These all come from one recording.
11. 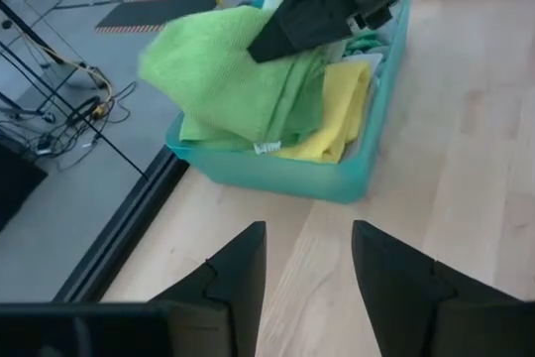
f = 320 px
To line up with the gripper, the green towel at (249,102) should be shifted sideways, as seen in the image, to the right.
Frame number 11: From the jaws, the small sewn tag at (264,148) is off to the left as seen in the photo.
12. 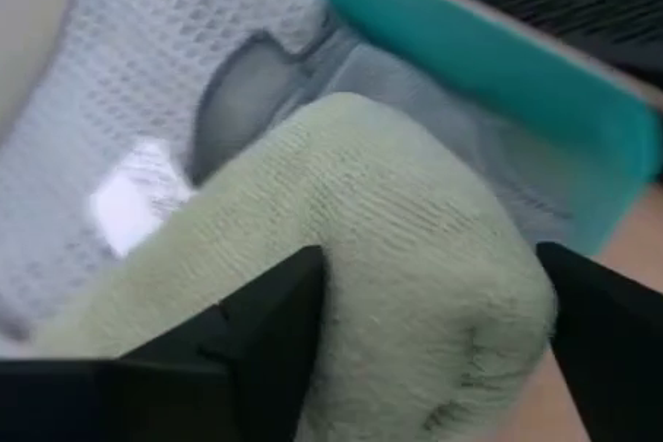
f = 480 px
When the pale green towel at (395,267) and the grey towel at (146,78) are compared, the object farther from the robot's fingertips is the grey towel.
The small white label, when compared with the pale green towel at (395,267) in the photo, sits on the left.
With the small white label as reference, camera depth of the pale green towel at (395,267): closer.
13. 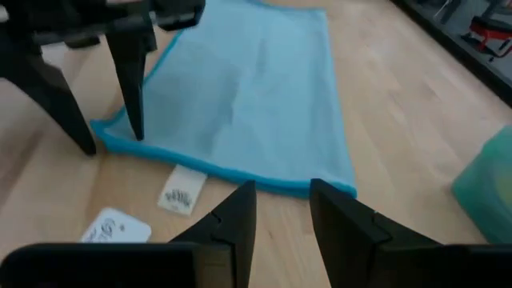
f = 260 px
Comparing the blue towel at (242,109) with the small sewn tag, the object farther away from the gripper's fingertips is the blue towel.
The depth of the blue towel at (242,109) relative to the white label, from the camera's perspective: farther.
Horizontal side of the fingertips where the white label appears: left
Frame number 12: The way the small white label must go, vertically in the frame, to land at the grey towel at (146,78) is up.
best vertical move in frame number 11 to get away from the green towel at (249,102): down
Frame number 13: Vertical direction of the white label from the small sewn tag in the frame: down
